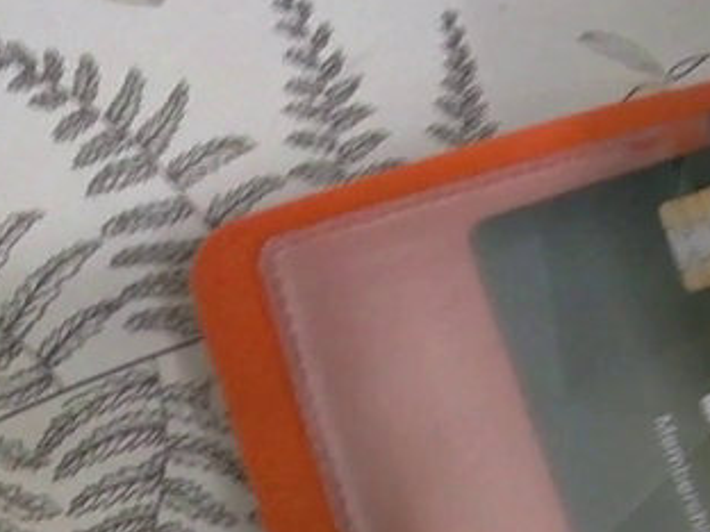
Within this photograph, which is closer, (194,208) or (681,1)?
(194,208)

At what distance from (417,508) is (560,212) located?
39 millimetres

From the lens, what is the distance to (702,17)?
133 millimetres

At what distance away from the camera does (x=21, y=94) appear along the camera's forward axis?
4.23 inches

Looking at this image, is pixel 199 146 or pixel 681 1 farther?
pixel 681 1

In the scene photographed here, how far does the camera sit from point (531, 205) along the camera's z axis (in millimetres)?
111

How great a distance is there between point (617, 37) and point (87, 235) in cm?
7.7

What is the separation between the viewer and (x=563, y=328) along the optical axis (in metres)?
0.110

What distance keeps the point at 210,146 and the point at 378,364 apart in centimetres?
3.5

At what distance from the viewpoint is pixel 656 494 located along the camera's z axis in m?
0.109

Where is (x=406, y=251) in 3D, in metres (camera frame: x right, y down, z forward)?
(0.006, -0.002, 0.108)

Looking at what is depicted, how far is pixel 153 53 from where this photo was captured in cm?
11.3

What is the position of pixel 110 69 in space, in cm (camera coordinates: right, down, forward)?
(-3.1, -2.5, 11.1)

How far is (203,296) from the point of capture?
10.4 cm

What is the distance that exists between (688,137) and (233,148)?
56 mm

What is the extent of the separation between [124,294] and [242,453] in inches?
0.96

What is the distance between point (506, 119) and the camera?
12.3cm

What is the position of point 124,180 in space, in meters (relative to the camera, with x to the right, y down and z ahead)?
(-0.029, -0.011, 0.109)

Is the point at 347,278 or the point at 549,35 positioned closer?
the point at 347,278

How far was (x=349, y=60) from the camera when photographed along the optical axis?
0.391 ft
